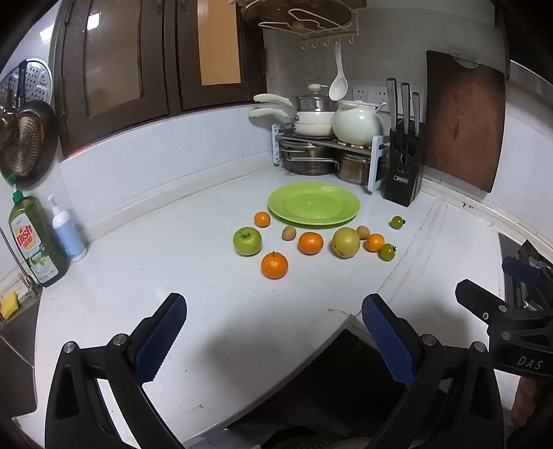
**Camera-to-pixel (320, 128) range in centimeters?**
60.9 centimeters.

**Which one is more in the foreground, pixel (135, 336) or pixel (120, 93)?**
Pixel (135, 336).

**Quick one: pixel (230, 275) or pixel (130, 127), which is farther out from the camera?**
Pixel (130, 127).

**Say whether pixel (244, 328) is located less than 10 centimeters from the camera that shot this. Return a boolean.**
False

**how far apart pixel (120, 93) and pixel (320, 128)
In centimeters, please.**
64.1 centimeters.

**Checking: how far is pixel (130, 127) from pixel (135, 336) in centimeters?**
65.3 centimeters.

